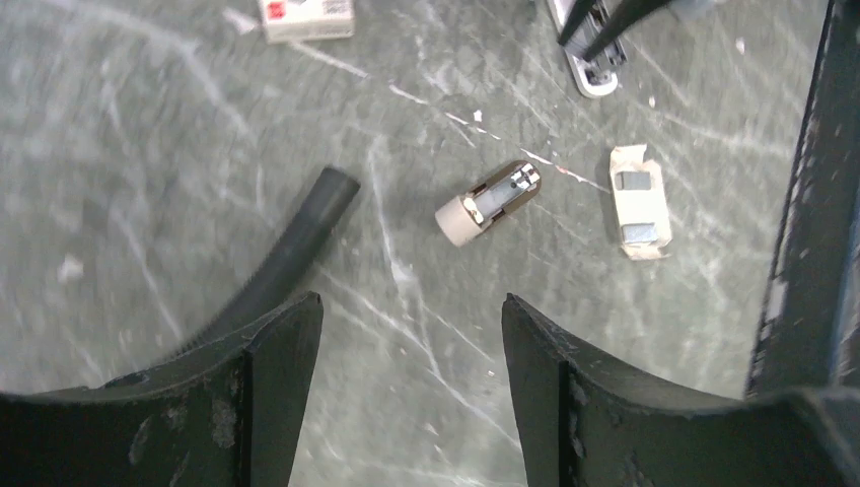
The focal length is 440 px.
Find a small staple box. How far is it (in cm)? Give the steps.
Position in the image: (296, 19)
Opposite edges: (262, 21), (354, 21)
Size in pixels = 354 - 262 = 92 px
Real size ~ 5.6 cm
Distance = focal length * real size / size in pixels = 440 * 5.6 / 92 = 26.8 cm
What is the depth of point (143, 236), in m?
0.25
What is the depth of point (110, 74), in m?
0.26
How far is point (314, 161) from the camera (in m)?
0.28
